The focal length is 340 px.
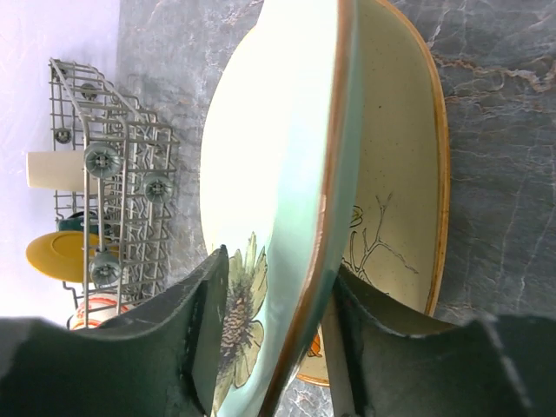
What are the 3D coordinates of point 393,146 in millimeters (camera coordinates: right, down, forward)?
(49, -26, 142)

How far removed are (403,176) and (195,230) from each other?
0.257 metres

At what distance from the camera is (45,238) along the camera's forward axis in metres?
0.567

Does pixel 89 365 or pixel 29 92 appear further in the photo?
pixel 29 92

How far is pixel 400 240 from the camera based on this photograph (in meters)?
0.142

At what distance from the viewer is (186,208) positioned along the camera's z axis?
0.371m

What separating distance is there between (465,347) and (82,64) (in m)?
0.783

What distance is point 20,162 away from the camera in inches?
26.98

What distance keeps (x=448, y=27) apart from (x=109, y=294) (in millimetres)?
502

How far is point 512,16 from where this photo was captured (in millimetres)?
118

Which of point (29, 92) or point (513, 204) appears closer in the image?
point (513, 204)

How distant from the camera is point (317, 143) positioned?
0.105m

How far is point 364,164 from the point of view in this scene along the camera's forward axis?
158 mm

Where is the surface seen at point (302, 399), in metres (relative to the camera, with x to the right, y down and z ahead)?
(0.017, 0.125, 0.222)

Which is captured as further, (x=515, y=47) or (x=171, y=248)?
(x=171, y=248)

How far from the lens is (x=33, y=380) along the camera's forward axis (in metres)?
0.035

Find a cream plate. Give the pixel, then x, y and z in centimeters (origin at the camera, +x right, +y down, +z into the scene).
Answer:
(400, 156), at (5.0, -2.1, 13.8)

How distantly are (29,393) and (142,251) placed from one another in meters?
0.479
